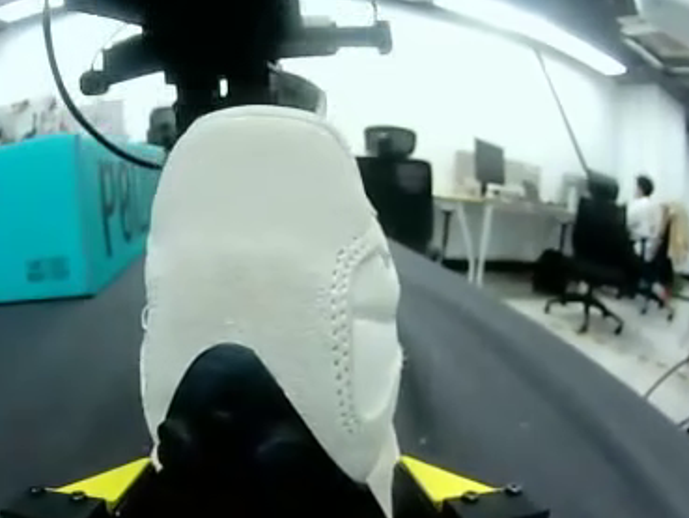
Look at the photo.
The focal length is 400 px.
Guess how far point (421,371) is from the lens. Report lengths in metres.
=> around 0.217 metres
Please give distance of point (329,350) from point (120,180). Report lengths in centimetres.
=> around 42.6 centimetres
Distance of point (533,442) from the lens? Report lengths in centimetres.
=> around 15.4 centimetres
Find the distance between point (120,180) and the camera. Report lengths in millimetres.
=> around 404 millimetres
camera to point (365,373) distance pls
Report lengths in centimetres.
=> around 8.7 centimetres
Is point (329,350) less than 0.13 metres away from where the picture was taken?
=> yes
